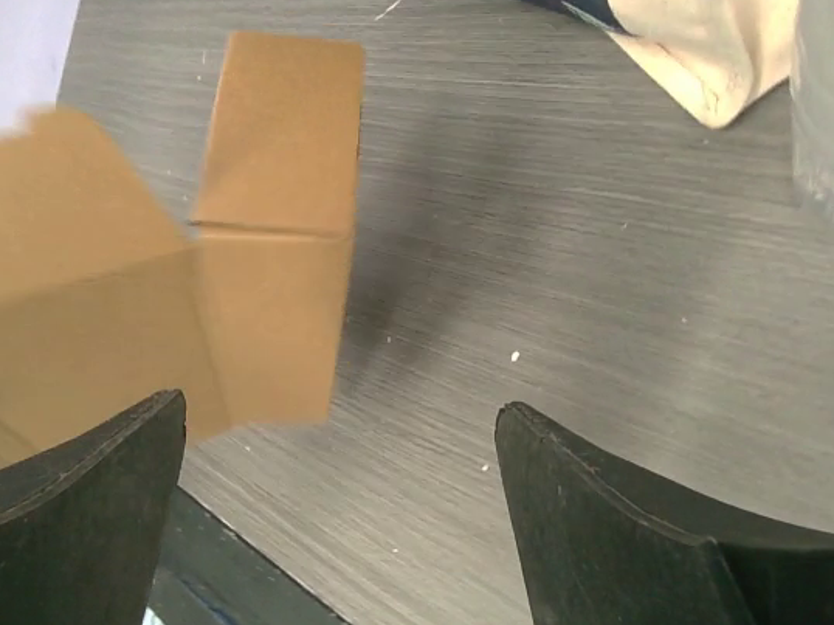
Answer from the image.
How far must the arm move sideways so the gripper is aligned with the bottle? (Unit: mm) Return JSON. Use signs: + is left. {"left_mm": -172}
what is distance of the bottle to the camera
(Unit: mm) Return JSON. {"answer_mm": 219}
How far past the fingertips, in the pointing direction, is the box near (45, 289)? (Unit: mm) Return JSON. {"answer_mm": 42}
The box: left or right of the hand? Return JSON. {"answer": "left"}
